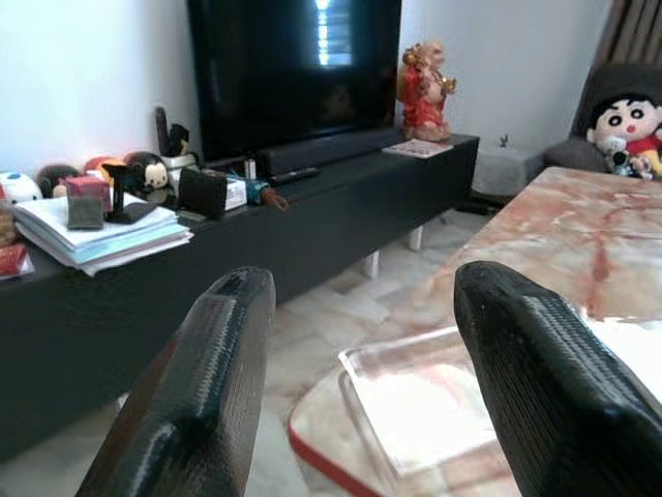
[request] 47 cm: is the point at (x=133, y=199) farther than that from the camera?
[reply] Yep.
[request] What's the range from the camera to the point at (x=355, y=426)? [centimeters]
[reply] Approx. 26.8 cm.
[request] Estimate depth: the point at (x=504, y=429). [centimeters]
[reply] Approx. 7.6 cm.
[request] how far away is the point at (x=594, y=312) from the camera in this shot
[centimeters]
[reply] Approx. 39.4 cm.
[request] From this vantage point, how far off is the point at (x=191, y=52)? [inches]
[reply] Approx. 42.3 in.
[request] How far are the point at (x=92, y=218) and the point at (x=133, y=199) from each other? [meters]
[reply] Approx. 0.124 m.
